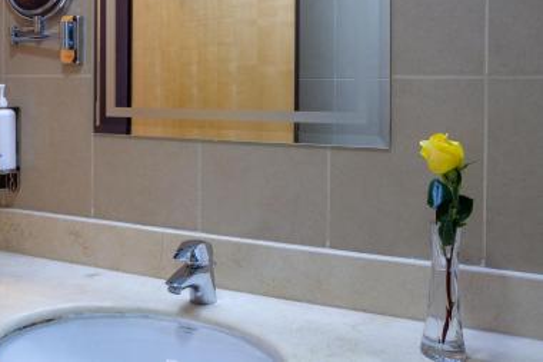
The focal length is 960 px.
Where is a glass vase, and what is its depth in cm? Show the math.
Pixel: (443, 304)
Edge pixels: (436, 226), (443, 361)
Apparent span = √((443 - 436)² + (361 - 226)²) = 135 px
Real span ≈ 20.7 cm
Depth = focal length × real span / apparent span = 960 × 20.7 / 135 = 147.2 cm
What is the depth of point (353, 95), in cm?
166.6
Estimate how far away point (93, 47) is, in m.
1.931
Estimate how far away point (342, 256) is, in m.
1.671
